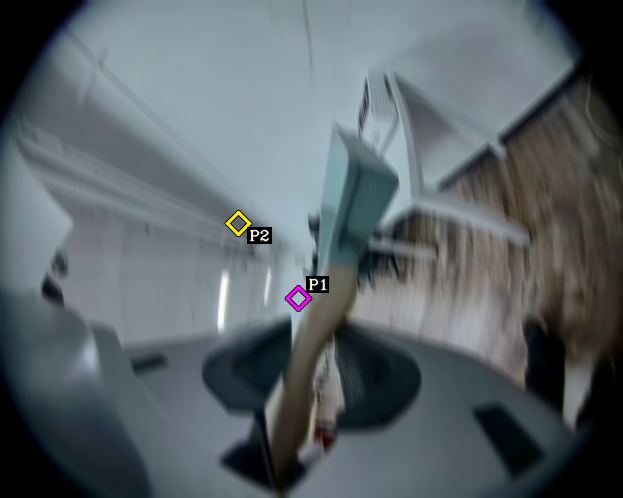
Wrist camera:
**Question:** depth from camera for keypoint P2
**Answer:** 3.65 meters

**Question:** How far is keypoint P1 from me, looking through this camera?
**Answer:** 5.10 meters

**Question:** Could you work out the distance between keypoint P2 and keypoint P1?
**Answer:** 3.20 meters

